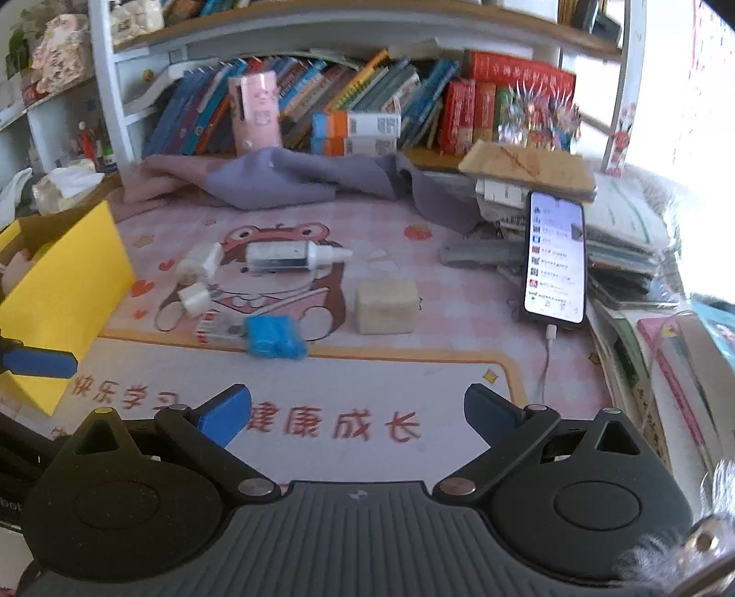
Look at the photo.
1. In this picture, how far from the camera is the beige block at x=387, y=306? I need it in inches.
11.3
2. Give me the range from the camera to pixel x=249, y=223. I need it in inches.
18.1
3. Quick one: the yellow box at x=69, y=285 nearer the lens than pixel x=103, y=138?
Yes
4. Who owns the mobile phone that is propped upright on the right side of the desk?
The owner of the phone cannot be determined from the photo.
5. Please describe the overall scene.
The photo shows a cluttered desk with a decorated covering, on which several small objects lie in front of a draped cloth. Behind it is a shelf filled with books, while stacks of papers and books occupy the right side. Dark gripper parts are visible in the foreground.
6. The lit phone at x=556, y=256: less than 8 inches from camera?
No
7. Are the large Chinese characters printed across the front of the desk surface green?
No, they are reddish-brown.
